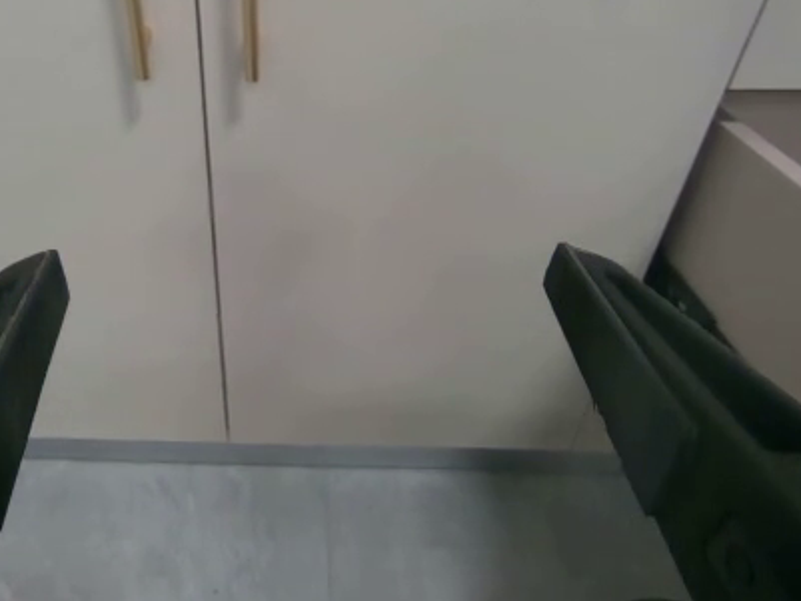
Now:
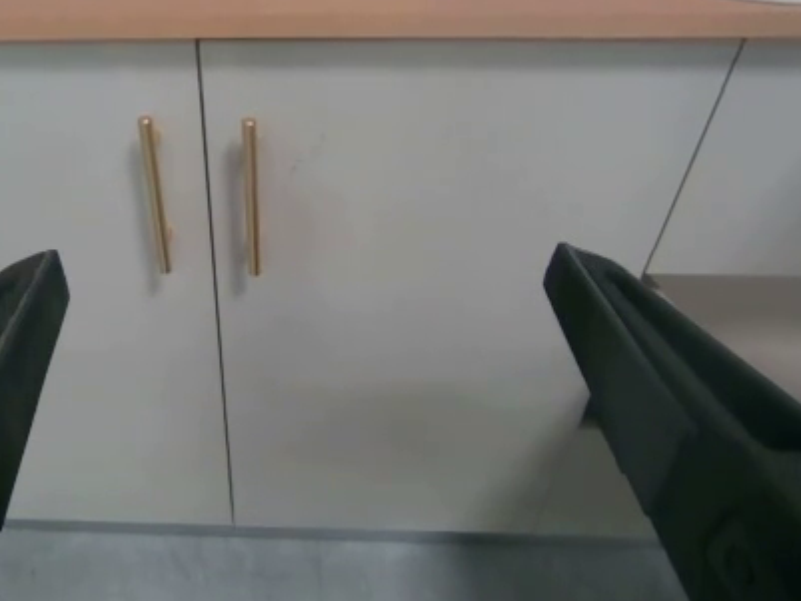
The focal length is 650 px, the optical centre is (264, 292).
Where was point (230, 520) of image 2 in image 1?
[224, 436]
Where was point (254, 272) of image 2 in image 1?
[252, 81]
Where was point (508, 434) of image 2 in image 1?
[547, 320]
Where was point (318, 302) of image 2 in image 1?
[328, 134]
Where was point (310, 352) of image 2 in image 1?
[318, 206]
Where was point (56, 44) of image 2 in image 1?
out of view
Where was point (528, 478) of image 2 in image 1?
[568, 379]
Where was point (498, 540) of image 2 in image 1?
[528, 469]
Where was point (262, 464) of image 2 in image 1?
[262, 361]
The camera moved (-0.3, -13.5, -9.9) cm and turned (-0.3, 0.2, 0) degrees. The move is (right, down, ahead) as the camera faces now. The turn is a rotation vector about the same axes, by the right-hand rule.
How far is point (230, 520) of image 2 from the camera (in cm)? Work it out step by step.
Same point in image 1: (224, 436)
Lens distortion: small
Without the rotation = (224, 436) rotated by (0.3, -0.2, 0) degrees = (222, 432)
Disparity in y = 432 - 520 = -88 px
Pixels from centre = 432 - 292 = 140 px
Depth = (focal length * move down - pixels from centre * move ahead) / disparity = (650 * (-13.5) - 140 * (-9.9)) / (-88) = (-8775 - (-1386)) / (-88) = -7389 / (-88) = 84.0 cm
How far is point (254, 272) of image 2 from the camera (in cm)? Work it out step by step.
Same point in image 1: (252, 81)
Lens distortion: small
Without the rotation = (252, 81) rotated by (0.3, -0.2, 0) degrees = (250, 77)
Disparity in y = 77 - 272 = -195 px
Pixels from centre = 77 - 292 = -215 px
Depth = (focal length * move down - pixels from centre * move ahead) / disparity = (650 * (-13.5) - (-215) * (-9.9)) / (-195) = (-8775 - 2128.5) / (-195) = -10903.5 / (-195) = 55.9 cm
